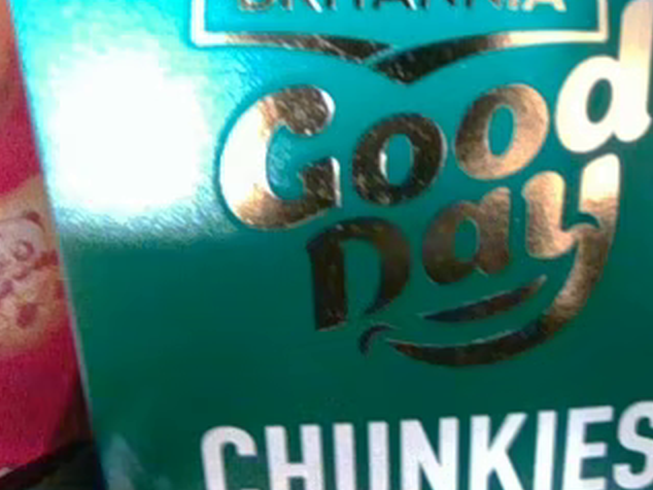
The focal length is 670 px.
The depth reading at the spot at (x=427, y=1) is 6 cm.
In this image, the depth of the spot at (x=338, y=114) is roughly 7 cm.
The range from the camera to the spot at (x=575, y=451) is 8 cm.
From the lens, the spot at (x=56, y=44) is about 7 cm away.
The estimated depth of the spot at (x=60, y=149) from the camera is 7 cm.
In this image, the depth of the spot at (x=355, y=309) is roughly 7 cm.
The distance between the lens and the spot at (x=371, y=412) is 8 cm.
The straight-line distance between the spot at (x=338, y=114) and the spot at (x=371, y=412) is 3 cm.
